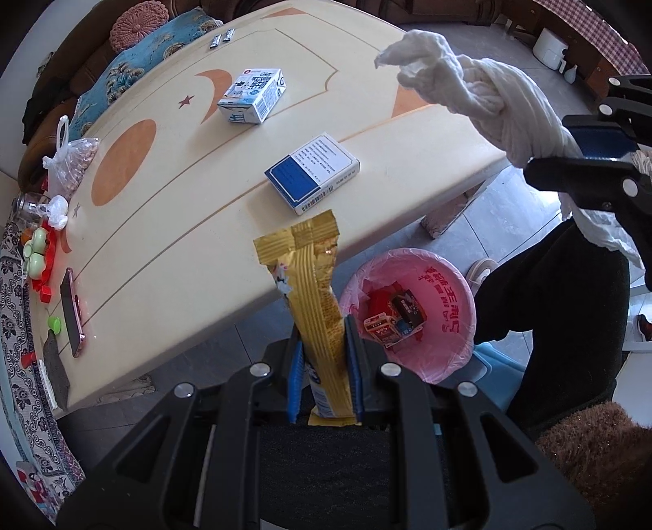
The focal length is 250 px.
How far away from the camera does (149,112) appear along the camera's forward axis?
1.199ft

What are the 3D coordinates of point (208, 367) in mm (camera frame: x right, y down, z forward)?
(-386, 345, 704)

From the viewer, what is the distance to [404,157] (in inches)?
10.43

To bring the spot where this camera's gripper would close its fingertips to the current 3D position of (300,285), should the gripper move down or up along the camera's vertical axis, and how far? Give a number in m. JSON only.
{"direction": "up", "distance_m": 0.026}

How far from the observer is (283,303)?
0.72 m

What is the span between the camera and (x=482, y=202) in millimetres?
704

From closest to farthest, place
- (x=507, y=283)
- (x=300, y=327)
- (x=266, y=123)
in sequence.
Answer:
(x=300, y=327)
(x=266, y=123)
(x=507, y=283)

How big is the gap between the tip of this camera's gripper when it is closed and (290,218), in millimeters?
161

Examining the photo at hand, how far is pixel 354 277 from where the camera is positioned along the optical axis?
0.43 m

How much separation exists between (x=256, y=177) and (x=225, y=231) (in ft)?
0.24

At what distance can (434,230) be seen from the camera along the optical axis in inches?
25.48

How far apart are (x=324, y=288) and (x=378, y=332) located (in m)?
0.53

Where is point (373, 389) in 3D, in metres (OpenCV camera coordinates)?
(0.015, 0.041, 0.073)

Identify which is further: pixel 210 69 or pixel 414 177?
pixel 210 69

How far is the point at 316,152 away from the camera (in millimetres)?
253

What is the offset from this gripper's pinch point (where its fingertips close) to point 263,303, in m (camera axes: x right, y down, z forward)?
(-0.068, 0.010, 0.134)

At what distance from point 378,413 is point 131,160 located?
0.52 m

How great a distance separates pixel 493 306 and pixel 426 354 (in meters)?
0.18

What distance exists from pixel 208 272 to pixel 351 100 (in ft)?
0.95

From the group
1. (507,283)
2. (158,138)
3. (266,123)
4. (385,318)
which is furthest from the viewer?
(385,318)

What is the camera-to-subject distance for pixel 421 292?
574mm

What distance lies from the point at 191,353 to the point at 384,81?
2.956 ft

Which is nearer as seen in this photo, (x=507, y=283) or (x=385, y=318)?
(x=507, y=283)

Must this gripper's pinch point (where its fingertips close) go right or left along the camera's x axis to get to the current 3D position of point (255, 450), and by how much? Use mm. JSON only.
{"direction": "left", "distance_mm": 18}

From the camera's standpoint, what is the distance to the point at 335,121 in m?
0.29

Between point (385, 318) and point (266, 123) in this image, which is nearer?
point (266, 123)

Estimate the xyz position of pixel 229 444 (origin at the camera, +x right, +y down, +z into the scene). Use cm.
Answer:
(-2.4, 4.4, 4.6)
